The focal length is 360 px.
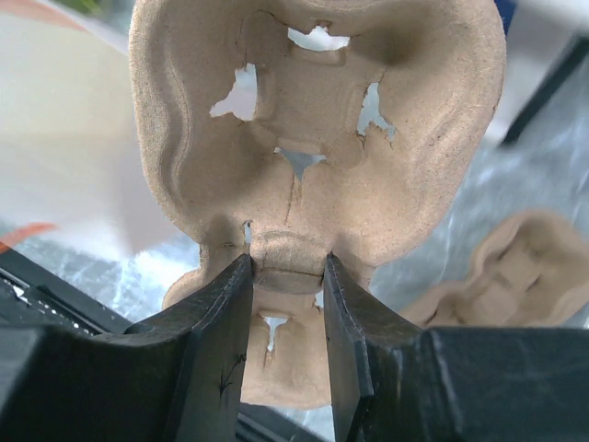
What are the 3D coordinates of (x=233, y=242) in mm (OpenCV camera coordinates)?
(-27, 9, 144)

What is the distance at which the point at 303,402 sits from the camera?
0.17 metres

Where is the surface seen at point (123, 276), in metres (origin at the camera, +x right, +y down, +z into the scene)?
(-0.231, 0.075, 0.468)

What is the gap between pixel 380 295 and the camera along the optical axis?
1.393 feet

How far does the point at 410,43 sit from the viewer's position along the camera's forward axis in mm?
103

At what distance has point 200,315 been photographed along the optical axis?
0.09m

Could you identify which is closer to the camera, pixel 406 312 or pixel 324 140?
pixel 324 140

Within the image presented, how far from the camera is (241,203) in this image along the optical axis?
141 millimetres

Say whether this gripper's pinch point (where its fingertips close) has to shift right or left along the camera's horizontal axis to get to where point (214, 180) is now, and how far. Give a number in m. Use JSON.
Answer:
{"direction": "left", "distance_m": 0.027}

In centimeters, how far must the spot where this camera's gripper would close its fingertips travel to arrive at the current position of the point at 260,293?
2.3

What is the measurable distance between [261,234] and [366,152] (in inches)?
2.05

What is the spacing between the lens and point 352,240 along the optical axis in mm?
141

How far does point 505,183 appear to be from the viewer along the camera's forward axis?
42.1cm

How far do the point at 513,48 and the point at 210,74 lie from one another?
0.43 m

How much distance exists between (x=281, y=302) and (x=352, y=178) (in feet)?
0.21

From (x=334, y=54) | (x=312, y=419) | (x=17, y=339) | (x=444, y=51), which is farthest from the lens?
(x=312, y=419)

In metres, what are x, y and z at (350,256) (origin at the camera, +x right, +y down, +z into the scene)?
(0.019, 0.015, 0.143)

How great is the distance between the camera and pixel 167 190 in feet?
0.40

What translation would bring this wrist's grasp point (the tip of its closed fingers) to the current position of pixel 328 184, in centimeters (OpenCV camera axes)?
(1.6, -3.2, -0.1)

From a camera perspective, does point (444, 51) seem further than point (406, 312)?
No

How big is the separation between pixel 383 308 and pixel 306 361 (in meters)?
0.09

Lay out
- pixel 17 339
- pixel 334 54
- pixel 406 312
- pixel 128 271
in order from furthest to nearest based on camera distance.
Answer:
pixel 128 271 → pixel 406 312 → pixel 334 54 → pixel 17 339

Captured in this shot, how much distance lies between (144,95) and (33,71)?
57.3 cm

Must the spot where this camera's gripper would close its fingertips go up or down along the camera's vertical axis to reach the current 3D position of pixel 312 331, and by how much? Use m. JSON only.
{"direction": "down", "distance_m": 0.035}

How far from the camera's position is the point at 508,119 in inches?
15.85

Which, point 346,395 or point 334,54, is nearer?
point 346,395

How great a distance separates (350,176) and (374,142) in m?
0.02
